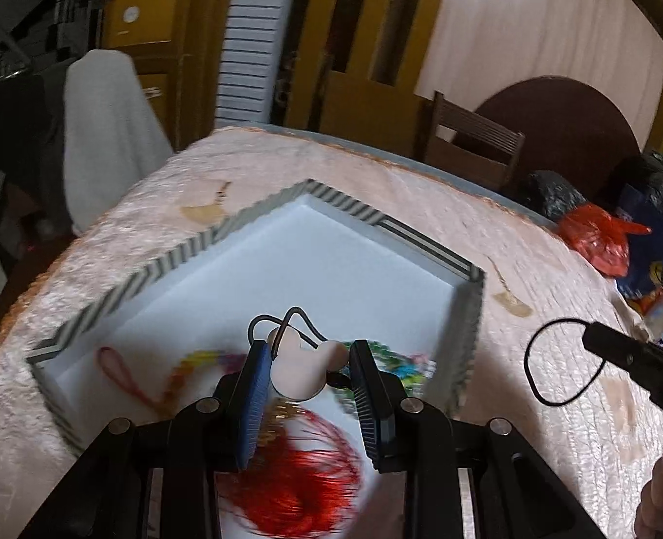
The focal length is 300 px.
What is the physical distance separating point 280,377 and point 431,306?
0.642ft

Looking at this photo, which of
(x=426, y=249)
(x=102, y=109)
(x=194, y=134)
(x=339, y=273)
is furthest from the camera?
(x=194, y=134)

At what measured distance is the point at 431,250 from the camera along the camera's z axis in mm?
306

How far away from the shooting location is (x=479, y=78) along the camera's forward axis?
91.3cm

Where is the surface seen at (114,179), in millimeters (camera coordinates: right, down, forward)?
(-557, -237, 600)

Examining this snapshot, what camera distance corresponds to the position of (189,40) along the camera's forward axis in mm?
712

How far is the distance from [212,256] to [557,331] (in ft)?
1.38

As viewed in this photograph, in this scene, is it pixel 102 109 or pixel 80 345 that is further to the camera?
pixel 102 109

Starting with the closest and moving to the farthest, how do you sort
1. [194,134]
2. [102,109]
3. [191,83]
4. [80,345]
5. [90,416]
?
1. [90,416]
2. [80,345]
3. [102,109]
4. [191,83]
5. [194,134]

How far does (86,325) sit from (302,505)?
17.3cm

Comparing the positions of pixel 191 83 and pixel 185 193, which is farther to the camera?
pixel 191 83

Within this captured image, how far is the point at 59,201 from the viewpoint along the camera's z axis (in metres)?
0.51

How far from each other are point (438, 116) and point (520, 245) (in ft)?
1.91

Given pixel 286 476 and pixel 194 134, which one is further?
pixel 194 134

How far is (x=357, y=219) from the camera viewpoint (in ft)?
1.09

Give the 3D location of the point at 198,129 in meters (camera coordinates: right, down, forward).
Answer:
(-0.499, -0.533, 0.969)

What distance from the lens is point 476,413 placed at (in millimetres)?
202

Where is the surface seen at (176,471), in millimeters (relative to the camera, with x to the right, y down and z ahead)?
(-34, 46, 49)

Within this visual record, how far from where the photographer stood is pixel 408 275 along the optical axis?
306mm

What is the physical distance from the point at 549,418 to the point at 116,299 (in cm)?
38.4

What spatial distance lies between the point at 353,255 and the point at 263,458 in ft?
0.70

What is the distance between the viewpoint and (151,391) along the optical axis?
15.3 centimetres

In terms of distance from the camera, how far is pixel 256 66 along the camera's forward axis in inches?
33.73
